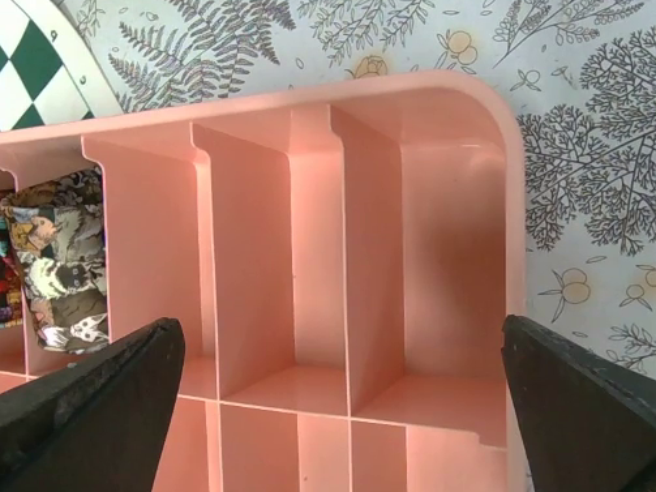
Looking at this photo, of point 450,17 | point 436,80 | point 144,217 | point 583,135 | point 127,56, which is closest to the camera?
point 436,80

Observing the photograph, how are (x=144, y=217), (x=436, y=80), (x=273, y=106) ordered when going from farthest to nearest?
(x=144, y=217), (x=273, y=106), (x=436, y=80)

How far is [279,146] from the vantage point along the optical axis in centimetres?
27.0

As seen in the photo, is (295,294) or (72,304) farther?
(295,294)

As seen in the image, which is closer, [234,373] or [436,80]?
[436,80]

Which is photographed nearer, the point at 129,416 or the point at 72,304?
the point at 129,416

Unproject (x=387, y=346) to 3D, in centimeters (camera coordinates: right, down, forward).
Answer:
(2.6, 4.4, 24.5)

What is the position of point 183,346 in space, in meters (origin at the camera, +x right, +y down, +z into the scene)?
(-0.039, 0.027, 0.154)

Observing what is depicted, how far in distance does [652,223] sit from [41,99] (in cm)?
36.0

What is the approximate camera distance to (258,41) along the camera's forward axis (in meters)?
0.298

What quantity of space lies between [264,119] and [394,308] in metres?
0.100

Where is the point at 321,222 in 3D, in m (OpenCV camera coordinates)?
(-0.003, -0.012, 0.284)

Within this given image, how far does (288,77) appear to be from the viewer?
29.1 cm

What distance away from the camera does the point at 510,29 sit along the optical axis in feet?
0.796

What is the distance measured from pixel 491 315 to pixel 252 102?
137 mm

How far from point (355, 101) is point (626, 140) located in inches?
4.55

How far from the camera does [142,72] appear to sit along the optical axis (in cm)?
33.4

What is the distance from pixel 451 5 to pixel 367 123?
80 millimetres

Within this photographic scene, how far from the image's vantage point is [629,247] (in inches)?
8.83

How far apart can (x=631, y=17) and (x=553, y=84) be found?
0.122 ft

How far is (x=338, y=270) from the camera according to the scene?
28.0 cm

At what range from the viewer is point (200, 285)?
1.041 feet

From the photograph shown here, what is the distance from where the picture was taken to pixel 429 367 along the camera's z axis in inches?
10.31
